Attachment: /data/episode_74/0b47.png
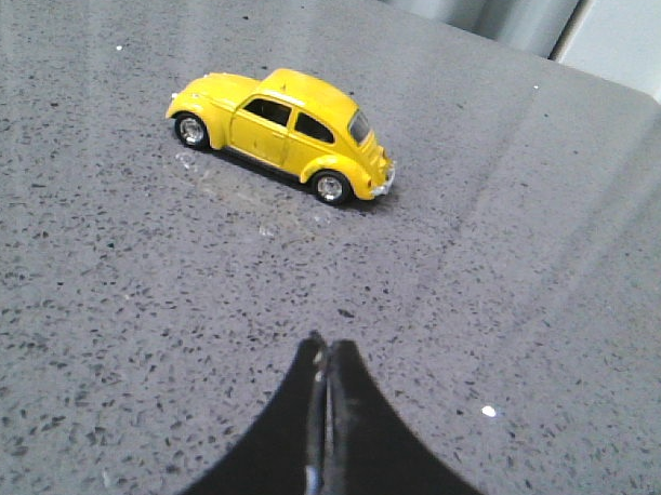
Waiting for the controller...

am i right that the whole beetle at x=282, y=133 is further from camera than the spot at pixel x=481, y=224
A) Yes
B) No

B)

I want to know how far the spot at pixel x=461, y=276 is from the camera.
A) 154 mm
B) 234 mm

B)

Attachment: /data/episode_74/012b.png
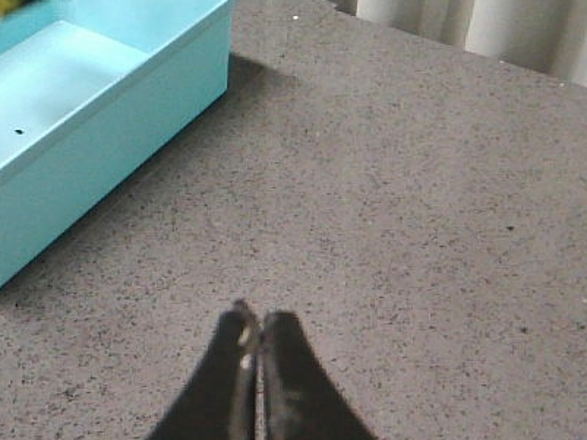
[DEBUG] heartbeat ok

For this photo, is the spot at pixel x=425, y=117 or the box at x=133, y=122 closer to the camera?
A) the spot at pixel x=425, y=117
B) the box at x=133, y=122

B)

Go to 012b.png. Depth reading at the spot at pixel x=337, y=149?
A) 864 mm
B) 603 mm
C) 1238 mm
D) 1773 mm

B)

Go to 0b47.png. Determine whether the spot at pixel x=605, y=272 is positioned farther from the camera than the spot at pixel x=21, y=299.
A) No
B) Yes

B)

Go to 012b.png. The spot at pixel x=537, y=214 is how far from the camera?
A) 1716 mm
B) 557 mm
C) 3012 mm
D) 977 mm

B)

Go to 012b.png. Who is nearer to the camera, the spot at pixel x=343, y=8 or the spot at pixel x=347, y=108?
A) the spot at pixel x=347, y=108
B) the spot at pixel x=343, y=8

A)

